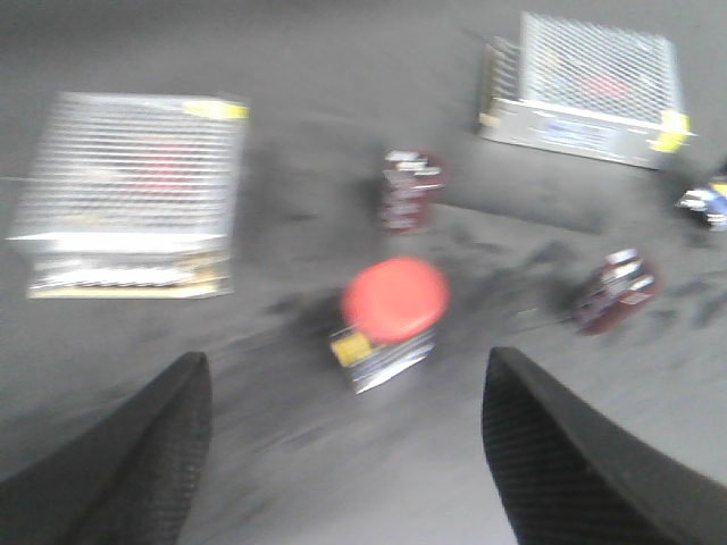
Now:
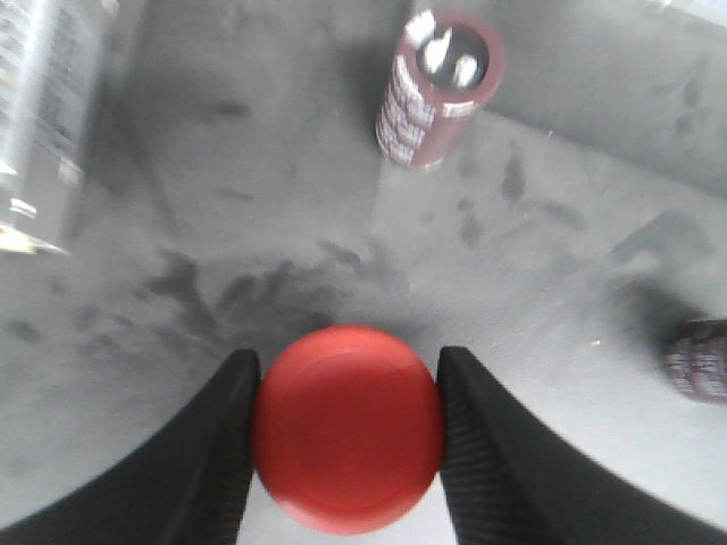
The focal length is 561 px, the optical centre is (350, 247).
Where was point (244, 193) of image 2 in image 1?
[312, 258]
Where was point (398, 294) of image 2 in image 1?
hidden
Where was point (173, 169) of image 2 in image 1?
[270, 250]
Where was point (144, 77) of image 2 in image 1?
[247, 206]
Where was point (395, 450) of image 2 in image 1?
on the gripper
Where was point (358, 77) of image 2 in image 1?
[364, 194]
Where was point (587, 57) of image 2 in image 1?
[487, 171]
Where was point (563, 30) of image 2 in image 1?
[471, 160]
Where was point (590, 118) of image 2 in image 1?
[495, 200]
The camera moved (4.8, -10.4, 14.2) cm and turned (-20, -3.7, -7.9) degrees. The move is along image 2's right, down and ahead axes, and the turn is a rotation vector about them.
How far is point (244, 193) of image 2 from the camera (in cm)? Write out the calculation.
Match in image 1: (312, 258)
Lens distortion: small
With the camera's turn undone = (312, 258) rotated by (20, 3.7, 7.9) degrees = (360, 53)
Parallax in y = 53 - 193 = -140 px
Pixels from centre = 53 - 247 = -194 px
Depth = (focal length * move down - pixels from centre * move ahead) / parallax = (561 * (-10.4) - (-194) * 14.2) / (-140) = (-5834.4 - (-2754.8)) / (-140) = -3079.6 / (-140) = 22.0 cm
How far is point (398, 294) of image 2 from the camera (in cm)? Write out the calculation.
Match in image 1: hidden, so can't triangulate
Depth by eye: about 21.5 cm
